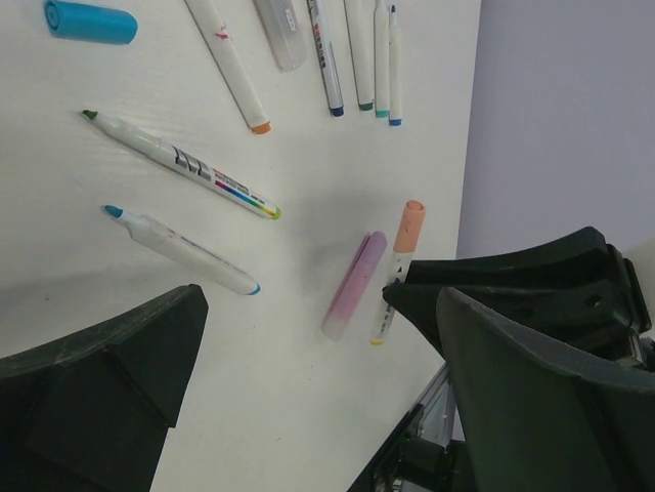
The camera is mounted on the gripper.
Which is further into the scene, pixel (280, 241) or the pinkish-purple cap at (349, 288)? pinkish-purple cap at (349, 288)
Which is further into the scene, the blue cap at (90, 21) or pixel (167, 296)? blue cap at (90, 21)
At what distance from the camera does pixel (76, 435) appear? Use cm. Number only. 7.7
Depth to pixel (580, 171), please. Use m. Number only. 0.671
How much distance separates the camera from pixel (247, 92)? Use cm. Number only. 22.9
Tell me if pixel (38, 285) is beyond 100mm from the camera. yes
